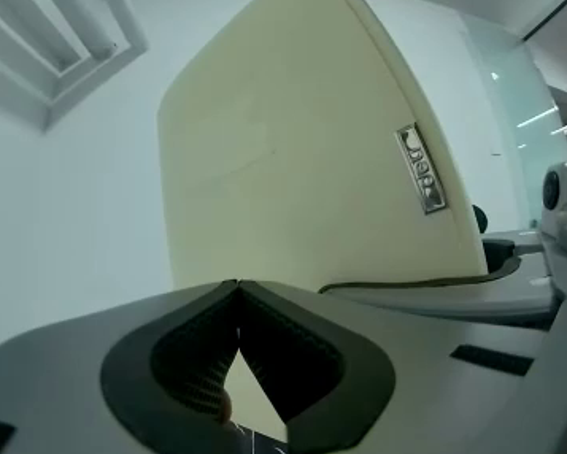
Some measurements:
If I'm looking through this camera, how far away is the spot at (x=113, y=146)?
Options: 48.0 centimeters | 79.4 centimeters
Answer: 79.4 centimeters
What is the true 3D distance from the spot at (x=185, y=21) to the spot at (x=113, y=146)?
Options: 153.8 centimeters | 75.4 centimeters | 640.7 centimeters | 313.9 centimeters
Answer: 75.4 centimeters
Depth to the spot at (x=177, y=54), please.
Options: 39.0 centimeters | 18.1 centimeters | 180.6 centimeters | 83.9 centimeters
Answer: 83.9 centimeters
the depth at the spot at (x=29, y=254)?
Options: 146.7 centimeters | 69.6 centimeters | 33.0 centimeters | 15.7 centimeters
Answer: 69.6 centimeters
